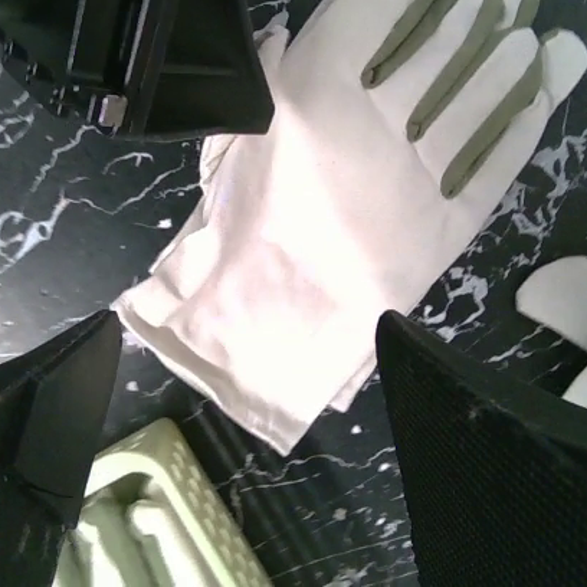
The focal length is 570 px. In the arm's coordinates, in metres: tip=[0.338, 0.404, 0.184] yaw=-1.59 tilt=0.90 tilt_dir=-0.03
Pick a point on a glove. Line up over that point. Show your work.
Glove: at (419, 91)
Spot straight below the gripper: (248, 294)
Offset right in the image ~ 0.084 m
Offset up in the image ~ 0.102 m
Image right, in the arm's axes = (cos(yaw), sin(yaw)) = (cos(-1.59), sin(-1.59)) = (-0.019, -1.000)
Image up, in the arm's axes = (-sin(yaw), cos(yaw)) = (1.000, -0.019)
Move = offset right * image right + offset up * image up = 0.084 * (-0.019, -1.000) + 0.102 * (1.000, -0.019) = (0.100, -0.086) m
New position = tip + move = (0.338, 0.404) + (0.100, -0.086) = (0.438, 0.318) m
Distance to move = sqrt(0.100**2 + (-0.086)**2) = 0.132 m
Lined up before moving (within 0.02 m)? 0.132 >= 0.02, so no
